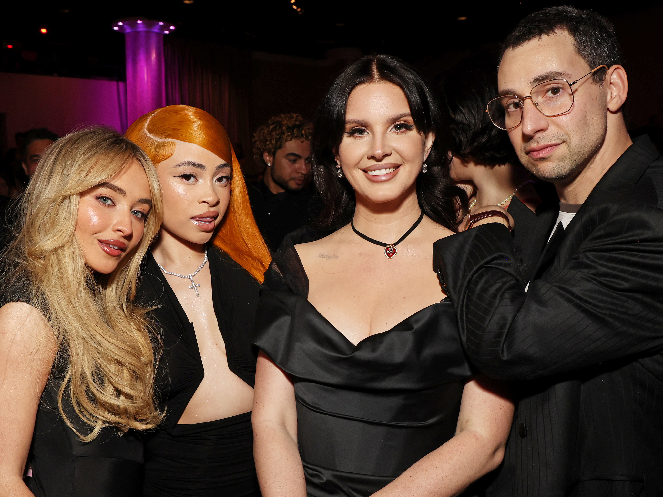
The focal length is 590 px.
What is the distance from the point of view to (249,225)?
7.51 feet

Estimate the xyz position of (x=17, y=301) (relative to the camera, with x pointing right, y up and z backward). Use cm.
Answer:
(-83, -14, -158)

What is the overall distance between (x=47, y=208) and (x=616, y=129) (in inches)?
62.2

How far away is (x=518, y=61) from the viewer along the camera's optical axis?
1612mm

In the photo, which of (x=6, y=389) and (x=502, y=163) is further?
(x=502, y=163)

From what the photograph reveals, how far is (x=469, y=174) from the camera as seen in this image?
2324mm

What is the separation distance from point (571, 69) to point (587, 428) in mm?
920

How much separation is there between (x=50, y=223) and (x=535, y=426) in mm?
1416

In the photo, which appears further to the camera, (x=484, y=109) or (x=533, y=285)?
(x=484, y=109)

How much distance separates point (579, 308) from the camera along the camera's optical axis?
4.29ft

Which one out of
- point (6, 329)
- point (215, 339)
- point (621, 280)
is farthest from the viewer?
point (215, 339)

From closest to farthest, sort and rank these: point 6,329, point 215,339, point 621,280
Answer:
1. point 621,280
2. point 6,329
3. point 215,339

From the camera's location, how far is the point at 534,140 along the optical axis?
1596 millimetres

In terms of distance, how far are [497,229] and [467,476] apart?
634 millimetres

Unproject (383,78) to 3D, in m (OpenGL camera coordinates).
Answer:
(0.15, 0.50, -1.75)

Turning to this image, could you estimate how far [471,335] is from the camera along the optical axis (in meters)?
1.38

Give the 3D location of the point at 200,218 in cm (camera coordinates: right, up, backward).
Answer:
(-45, 10, -205)

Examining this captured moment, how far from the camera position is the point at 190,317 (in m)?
2.05

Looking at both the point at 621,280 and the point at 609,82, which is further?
the point at 609,82

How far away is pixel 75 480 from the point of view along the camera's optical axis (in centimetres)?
164

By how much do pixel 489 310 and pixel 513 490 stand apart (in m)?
0.54

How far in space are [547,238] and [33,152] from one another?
12.2 feet

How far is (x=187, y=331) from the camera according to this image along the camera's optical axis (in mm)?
1982
